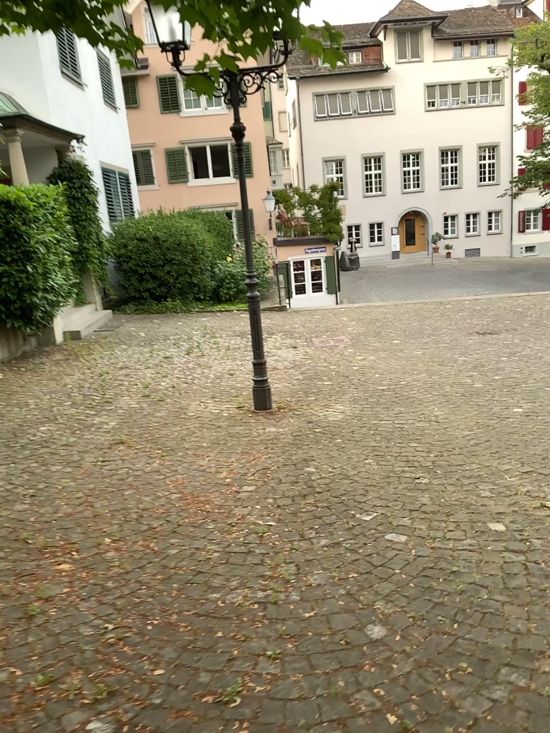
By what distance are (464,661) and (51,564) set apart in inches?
80.1

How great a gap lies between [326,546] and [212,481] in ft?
3.99

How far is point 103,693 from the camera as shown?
216 cm

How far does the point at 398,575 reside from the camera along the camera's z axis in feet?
9.10

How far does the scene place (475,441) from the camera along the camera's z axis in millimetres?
4566

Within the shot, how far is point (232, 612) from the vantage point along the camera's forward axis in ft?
8.46

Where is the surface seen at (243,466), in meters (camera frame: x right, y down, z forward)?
(-0.23, 0.72, 4.32)

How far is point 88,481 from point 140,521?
0.85m

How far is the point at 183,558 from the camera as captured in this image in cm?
307

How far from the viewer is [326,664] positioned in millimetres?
2219

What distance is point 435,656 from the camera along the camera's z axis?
223 cm

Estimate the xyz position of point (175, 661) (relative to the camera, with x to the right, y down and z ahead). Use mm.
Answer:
(-381, 1117, 2295)

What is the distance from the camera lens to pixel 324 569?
9.42 feet

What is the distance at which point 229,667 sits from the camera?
7.36 feet

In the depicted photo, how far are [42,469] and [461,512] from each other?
2965 mm

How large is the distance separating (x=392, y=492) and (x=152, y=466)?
1754mm

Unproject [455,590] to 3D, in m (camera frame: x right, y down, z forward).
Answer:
(0.77, 0.97, 2.62)
